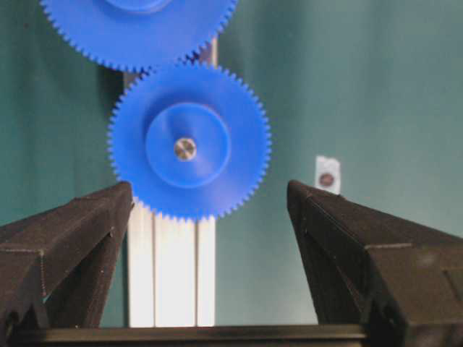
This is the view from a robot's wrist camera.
Grasp planning: width of the small gear in centimeters?
10.0 centimeters
